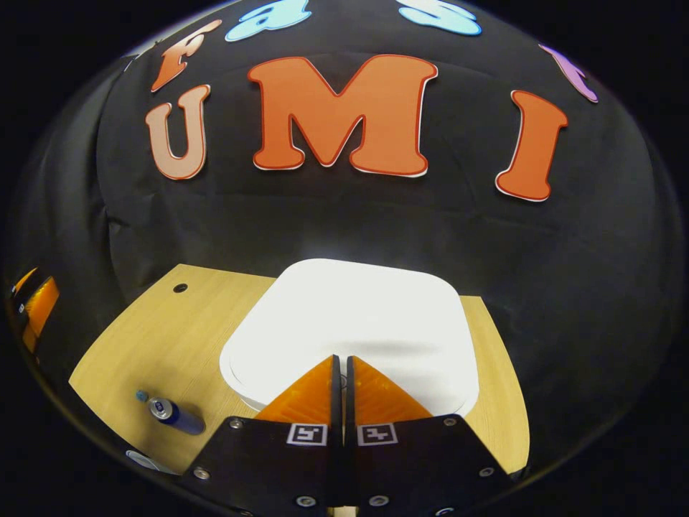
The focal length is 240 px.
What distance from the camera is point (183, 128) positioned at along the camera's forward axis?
1.338 feet

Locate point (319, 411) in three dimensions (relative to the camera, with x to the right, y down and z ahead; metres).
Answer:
(-0.011, 0.079, 0.083)

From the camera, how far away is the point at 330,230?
560 mm

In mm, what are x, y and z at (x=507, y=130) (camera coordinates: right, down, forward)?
(330, -297, 302)

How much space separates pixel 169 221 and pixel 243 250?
355mm

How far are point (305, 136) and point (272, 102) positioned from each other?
4.76 inches

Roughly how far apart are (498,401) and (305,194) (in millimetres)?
684

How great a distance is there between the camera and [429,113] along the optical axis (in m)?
0.330

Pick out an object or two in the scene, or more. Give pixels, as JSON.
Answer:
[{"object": "bin lid", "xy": [352, 315]}]

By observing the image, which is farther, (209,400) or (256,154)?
(256,154)

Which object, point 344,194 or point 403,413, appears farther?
point 344,194

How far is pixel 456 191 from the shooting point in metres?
0.427

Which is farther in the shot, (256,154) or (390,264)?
(390,264)

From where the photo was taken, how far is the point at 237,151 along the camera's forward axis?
17.60 inches

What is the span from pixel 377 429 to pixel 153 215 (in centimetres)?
99.3

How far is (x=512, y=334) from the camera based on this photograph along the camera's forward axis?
0.636m

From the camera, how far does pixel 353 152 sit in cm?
41.1

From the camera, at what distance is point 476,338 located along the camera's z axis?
481mm
